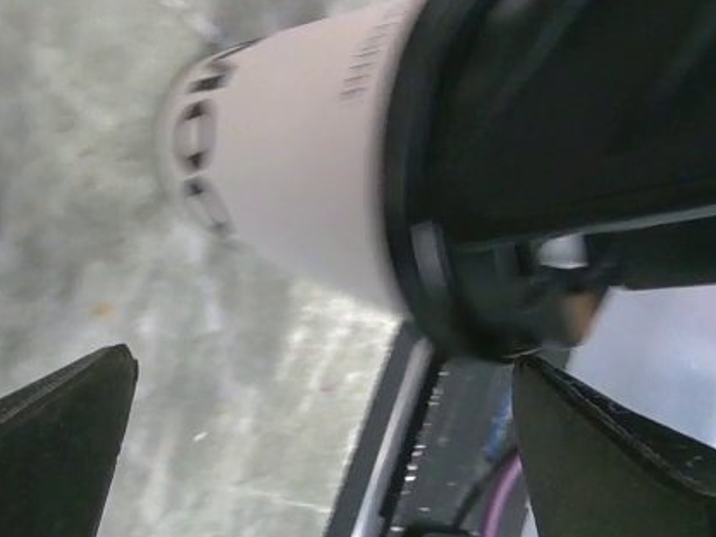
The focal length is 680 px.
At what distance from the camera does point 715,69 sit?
9.0cm

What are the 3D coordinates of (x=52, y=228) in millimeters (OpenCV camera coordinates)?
(-86, -11, 187)

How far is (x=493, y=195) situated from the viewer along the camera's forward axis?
0.111 m

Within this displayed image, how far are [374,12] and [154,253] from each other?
106 mm

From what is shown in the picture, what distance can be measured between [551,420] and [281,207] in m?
0.073

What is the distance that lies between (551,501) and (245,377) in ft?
0.474

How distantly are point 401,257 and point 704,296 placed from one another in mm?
542

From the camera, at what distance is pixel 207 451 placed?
236 millimetres

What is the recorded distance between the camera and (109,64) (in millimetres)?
192

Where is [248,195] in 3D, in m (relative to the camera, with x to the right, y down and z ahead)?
(-0.027, -0.018, 0.165)

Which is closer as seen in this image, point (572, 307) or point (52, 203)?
point (572, 307)

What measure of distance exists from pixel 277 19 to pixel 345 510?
0.204 m

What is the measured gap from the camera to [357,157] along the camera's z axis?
127 mm

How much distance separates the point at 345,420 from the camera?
0.284m

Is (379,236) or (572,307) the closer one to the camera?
(379,236)

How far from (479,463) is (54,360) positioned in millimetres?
238

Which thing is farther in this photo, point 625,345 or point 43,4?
point 625,345

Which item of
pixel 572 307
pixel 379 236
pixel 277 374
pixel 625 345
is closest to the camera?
pixel 379 236

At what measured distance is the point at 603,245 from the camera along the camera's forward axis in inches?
6.12

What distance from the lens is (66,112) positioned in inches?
7.31

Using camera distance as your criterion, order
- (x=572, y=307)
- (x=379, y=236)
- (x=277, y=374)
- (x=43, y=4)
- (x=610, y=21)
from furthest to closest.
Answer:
(x=277, y=374) > (x=43, y=4) > (x=572, y=307) > (x=379, y=236) > (x=610, y=21)

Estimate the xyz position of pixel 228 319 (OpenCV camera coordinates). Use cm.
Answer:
(-4.5, 1.8, 23.4)

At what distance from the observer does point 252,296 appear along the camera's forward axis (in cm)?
24.0
